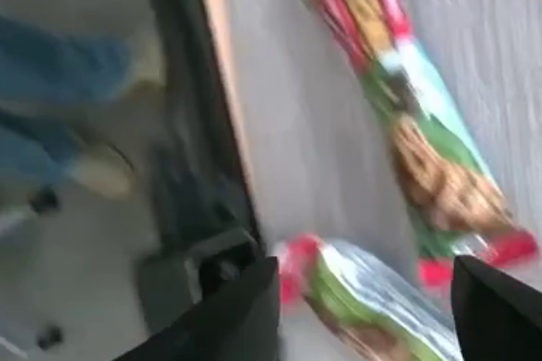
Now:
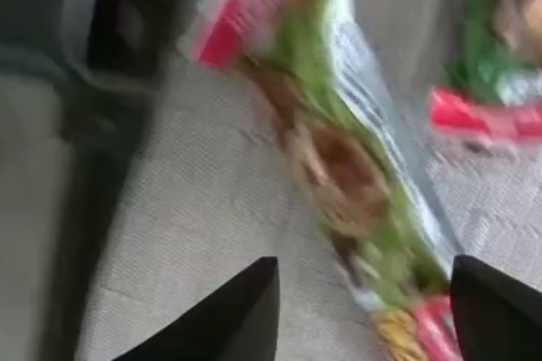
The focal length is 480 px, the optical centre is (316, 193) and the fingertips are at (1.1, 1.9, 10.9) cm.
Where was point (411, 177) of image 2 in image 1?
[427, 327]
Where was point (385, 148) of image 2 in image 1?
[398, 324]
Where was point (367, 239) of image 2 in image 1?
out of view
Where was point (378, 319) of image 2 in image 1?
out of view
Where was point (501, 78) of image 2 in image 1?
[450, 245]
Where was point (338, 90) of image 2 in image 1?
[357, 296]
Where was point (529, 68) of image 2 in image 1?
[464, 234]
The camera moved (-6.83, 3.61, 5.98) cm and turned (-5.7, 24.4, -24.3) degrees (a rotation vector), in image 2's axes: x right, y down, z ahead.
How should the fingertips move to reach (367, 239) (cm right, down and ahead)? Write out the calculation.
Same point in image 1: out of view, so can't triangulate
Depth by eye ~ 10.9 cm
Right of the camera = (x - centre x) * depth / focal length = (367 - 316) * 10.9 / 480 = 1.2 cm
Down from the camera = (y - centre y) * depth / focal length = (239 - 193) * 10.9 / 480 = 1.0 cm
Offset = (right, down, depth) - fingertips = (1.2, 1.0, 10.9) - (1.1, 1.9, 10.9) = (0.1, -0.9, 0.0) cm
If I closed now, would that point be between the fingertips? yes
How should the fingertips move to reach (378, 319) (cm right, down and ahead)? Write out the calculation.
Same point in image 1: out of view, so can't triangulate
Depth by eye ~ 11.5 cm
Right of the camera = (x - centre x) * depth / focal length = (378 - 316) * 11.5 / 480 = 1.5 cm
Down from the camera = (y - centre y) * depth / focal length = (319 - 193) * 11.5 / 480 = 3.0 cm
Offset = (right, down, depth) - fingertips = (1.5, 3.0, 11.5) - (1.1, 1.9, 10.9) = (0.4, 1.1, 0.6) cm
If I closed now, would that point be between the fingertips? maybe
